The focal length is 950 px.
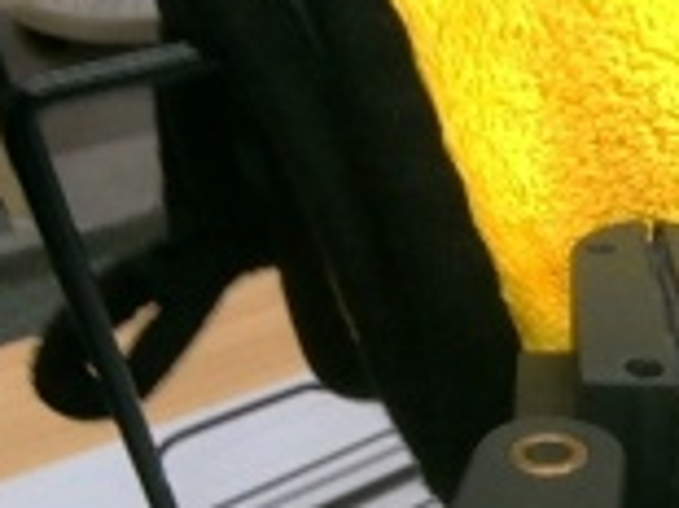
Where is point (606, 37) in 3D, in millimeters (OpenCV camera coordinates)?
(35, -29, 122)

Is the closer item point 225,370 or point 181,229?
point 181,229

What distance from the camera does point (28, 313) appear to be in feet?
4.631

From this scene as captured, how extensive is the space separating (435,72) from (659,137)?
31 millimetres

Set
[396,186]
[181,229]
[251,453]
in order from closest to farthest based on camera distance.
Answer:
[396,186], [181,229], [251,453]

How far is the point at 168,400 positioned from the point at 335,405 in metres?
0.072

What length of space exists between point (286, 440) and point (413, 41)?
30.9cm

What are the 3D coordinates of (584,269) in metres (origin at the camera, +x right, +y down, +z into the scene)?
(0.025, 0.002, 0.093)

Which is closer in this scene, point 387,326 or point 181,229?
point 387,326

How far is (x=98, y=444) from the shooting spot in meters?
0.437

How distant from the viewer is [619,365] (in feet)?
0.250

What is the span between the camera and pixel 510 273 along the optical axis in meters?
0.121

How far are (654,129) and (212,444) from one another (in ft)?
1.051

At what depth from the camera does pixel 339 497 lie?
0.387m

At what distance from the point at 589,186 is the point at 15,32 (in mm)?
1949

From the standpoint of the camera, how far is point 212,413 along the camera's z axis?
42.7cm

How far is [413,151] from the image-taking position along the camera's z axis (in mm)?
117

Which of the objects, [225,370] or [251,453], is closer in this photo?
[251,453]

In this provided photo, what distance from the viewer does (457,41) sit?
0.402 feet

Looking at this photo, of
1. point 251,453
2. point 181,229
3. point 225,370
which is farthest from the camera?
point 225,370

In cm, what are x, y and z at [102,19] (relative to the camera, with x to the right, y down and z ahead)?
(-39.9, -41.1, 178.8)

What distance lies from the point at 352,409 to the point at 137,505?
92mm

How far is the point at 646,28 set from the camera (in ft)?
0.396
